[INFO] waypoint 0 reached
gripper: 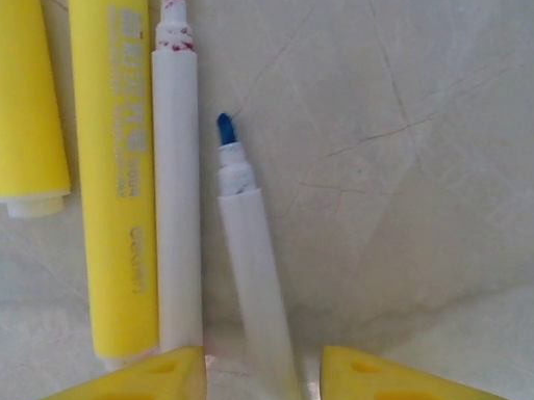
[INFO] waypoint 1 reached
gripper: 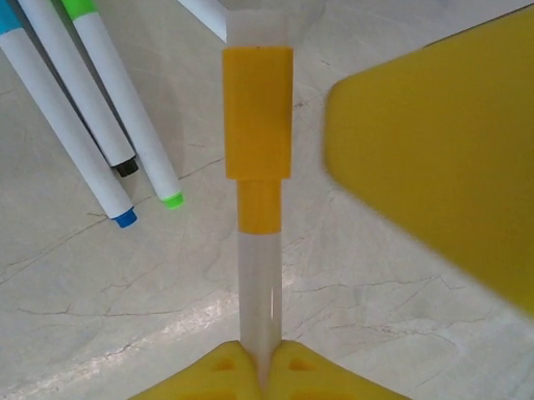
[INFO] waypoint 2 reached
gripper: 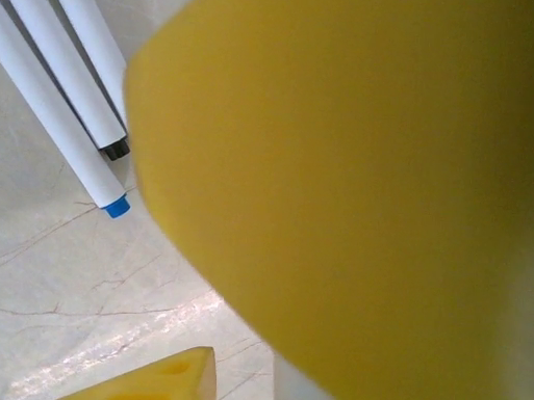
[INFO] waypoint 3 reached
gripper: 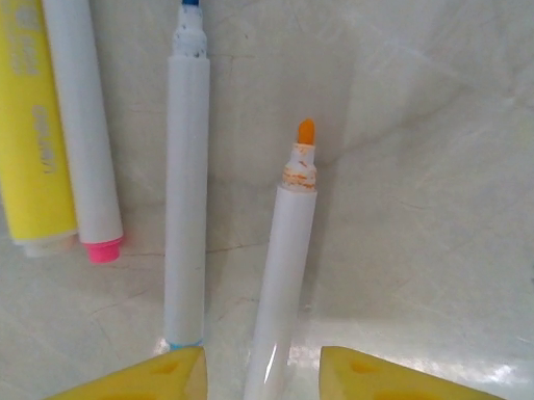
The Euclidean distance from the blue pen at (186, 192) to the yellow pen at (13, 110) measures 0.040 metres.
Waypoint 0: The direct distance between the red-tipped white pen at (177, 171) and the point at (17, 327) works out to 0.070 metres.
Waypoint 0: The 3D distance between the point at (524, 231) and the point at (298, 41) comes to 0.058 metres.
